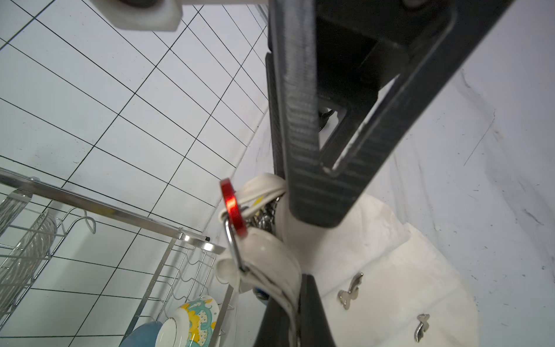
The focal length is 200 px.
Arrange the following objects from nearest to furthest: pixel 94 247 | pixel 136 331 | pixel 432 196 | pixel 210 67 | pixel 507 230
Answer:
pixel 507 230 → pixel 432 196 → pixel 136 331 → pixel 94 247 → pixel 210 67

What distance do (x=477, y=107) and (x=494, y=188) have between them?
0.129m

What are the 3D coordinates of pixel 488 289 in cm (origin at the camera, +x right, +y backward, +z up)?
(22.8, -20.2, -11.7)

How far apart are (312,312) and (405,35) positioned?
84mm

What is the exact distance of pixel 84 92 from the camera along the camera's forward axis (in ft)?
1.309

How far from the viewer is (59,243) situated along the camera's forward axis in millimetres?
377

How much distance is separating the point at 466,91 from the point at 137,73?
634 millimetres

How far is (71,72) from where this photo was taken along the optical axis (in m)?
0.385

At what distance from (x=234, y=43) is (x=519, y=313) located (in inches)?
29.41

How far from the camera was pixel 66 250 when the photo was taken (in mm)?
384

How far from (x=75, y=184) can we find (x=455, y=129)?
66.7 cm

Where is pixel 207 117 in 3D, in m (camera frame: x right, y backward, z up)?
(-0.194, -0.566, 0.146)

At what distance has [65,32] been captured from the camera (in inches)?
14.88

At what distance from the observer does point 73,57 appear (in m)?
0.386

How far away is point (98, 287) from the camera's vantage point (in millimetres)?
418

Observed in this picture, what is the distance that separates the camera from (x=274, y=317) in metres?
0.066

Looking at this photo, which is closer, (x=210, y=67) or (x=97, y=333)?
(x=97, y=333)

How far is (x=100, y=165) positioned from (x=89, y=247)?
0.153 meters

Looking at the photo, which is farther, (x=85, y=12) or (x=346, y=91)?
(x=85, y=12)

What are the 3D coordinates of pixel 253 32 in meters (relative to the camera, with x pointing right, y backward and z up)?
(-0.074, -0.649, 0.429)

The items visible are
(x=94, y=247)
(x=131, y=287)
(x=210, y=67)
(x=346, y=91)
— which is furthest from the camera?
(x=210, y=67)

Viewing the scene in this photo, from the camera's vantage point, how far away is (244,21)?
0.622 metres

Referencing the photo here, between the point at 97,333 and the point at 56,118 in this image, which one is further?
the point at 97,333
